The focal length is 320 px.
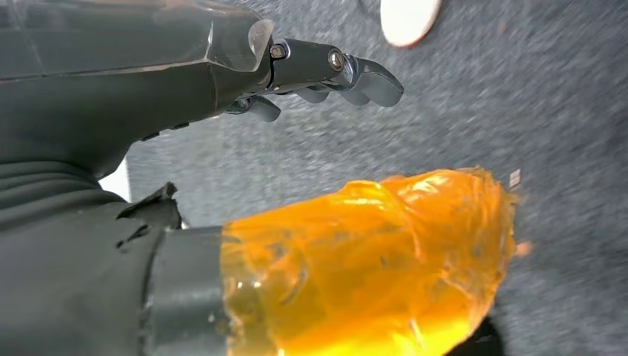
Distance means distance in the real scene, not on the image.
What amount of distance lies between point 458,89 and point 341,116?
0.23 m

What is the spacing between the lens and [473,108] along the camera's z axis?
0.54 metres

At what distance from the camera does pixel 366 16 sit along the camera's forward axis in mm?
613

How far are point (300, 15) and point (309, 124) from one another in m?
0.24

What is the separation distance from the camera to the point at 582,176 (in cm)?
48.0

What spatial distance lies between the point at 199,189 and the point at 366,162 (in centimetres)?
56.2

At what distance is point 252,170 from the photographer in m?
0.84

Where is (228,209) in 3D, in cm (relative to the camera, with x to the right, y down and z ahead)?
(-24.8, 9.8, 92.3)

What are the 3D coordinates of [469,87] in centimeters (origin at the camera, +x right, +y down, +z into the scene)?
(26.4, -14.8, 53.9)

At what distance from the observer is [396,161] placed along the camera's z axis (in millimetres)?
635

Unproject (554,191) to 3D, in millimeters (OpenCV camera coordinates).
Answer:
(381, 26, 502)

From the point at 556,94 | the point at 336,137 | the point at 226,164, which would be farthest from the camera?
the point at 226,164

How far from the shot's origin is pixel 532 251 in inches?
21.11

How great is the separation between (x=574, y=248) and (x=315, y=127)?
0.52 metres

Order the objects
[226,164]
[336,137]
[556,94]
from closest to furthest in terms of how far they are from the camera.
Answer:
[556,94] → [336,137] → [226,164]

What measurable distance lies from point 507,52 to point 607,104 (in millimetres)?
154

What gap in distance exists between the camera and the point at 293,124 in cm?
75.3

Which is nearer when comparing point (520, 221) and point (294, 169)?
point (520, 221)

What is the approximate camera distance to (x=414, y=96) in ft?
1.94

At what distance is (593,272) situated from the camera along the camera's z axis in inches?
19.57

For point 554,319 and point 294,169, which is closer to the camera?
point 554,319

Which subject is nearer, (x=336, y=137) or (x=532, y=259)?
(x=532, y=259)

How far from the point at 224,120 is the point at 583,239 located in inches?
31.74
